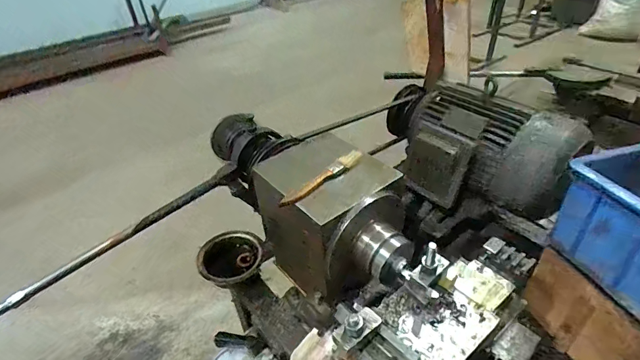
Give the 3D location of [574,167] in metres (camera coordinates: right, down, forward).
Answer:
(0.343, -0.016, 0.509)

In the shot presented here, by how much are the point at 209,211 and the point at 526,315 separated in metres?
1.362

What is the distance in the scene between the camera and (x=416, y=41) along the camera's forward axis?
1015mm

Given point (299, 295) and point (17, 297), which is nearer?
point (17, 297)

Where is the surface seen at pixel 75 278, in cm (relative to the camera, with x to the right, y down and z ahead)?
(-94.9, 38.5, 147.1)

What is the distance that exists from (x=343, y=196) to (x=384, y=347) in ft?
0.732

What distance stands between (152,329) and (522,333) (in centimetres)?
139.0

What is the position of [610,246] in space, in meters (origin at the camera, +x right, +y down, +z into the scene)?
(0.378, 0.086, 0.493)

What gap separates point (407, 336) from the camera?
45.1 cm

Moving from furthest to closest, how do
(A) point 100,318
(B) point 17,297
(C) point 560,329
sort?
(A) point 100,318 > (C) point 560,329 > (B) point 17,297

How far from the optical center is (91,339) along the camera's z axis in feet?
4.844

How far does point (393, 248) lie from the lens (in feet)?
1.625

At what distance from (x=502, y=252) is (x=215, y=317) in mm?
1293

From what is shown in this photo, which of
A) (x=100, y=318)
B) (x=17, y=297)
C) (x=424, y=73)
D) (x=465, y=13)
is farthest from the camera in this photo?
(x=100, y=318)

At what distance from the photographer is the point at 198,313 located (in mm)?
1524

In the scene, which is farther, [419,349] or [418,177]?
[418,177]

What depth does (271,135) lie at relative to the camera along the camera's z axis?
722 millimetres

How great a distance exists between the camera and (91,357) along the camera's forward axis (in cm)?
145.5

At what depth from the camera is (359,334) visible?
0.414 meters

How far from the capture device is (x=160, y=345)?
1.429m

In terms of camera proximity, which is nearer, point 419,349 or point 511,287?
point 419,349

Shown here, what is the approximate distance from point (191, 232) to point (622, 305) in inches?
60.83

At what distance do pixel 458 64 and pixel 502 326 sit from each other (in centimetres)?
66.5
